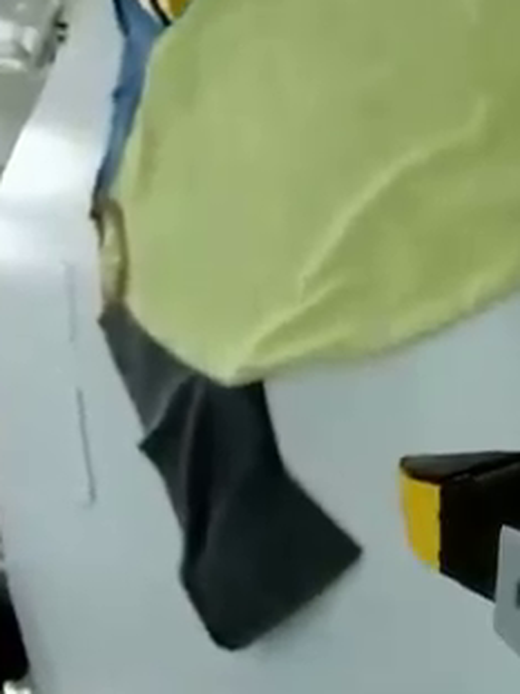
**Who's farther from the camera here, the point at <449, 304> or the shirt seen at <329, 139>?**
shirt seen at <329, 139>

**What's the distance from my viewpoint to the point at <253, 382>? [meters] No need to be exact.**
0.28

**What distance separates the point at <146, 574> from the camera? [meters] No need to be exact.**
0.39

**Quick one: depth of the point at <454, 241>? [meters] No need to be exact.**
0.18

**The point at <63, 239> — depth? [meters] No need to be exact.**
0.56

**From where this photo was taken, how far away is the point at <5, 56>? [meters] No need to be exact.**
2.60

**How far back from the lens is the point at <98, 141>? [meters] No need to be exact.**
0.48

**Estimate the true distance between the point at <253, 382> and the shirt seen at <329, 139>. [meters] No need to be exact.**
0.14

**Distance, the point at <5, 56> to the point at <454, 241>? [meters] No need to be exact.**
3.68

